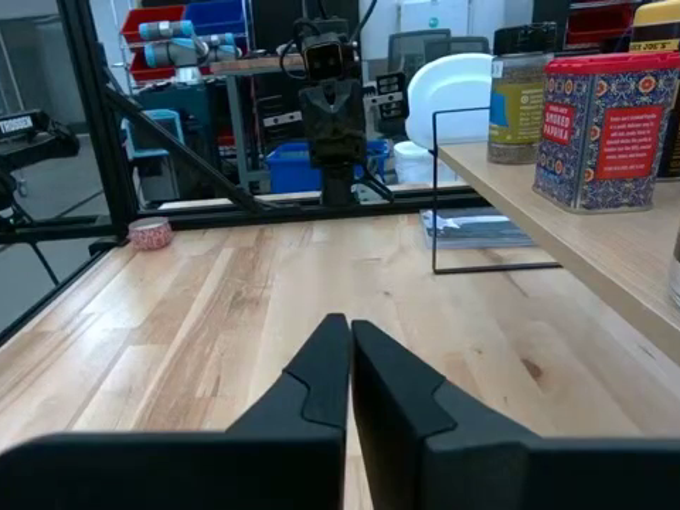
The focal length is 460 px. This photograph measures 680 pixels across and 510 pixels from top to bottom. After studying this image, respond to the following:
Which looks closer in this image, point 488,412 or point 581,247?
point 488,412

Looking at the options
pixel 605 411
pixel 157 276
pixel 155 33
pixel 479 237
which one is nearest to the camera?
pixel 605 411

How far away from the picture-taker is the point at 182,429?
0.329 meters

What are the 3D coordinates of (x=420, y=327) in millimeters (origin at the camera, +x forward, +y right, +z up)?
(440, 74, -69)

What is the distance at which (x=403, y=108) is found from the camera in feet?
1.856

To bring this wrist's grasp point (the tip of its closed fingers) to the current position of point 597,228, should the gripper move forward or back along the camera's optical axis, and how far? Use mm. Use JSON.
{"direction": "forward", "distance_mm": 138}

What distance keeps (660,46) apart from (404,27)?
3902 mm

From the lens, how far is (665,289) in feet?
0.608

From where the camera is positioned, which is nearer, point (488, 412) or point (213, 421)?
point (488, 412)

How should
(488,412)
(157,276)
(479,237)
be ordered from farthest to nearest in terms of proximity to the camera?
1. (479,237)
2. (157,276)
3. (488,412)

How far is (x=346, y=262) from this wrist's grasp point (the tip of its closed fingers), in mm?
480

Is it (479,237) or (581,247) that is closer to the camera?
(581,247)

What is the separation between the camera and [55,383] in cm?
38.5

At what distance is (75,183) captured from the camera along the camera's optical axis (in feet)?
14.234

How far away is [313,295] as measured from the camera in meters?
0.512

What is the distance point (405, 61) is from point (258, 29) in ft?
4.551

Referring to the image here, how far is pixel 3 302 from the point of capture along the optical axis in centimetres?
221.1

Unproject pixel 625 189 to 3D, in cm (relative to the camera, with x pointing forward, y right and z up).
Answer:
(26.2, 15.5, 3.6)

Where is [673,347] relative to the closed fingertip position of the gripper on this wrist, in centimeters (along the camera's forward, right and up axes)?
(5.0, 10.8, -1.1)

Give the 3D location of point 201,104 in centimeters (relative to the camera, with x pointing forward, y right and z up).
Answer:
(244.7, -75.1, 81.8)

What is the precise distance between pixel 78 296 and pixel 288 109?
0.350m

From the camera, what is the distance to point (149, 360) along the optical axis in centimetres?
41.1

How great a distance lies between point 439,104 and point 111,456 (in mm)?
1864

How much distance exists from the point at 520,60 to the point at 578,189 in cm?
14.6

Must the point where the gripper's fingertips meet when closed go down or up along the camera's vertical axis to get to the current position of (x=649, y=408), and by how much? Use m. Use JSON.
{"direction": "down", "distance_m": 0.087}

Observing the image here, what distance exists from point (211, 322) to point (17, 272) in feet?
8.967

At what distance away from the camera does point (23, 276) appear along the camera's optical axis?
2.488 meters
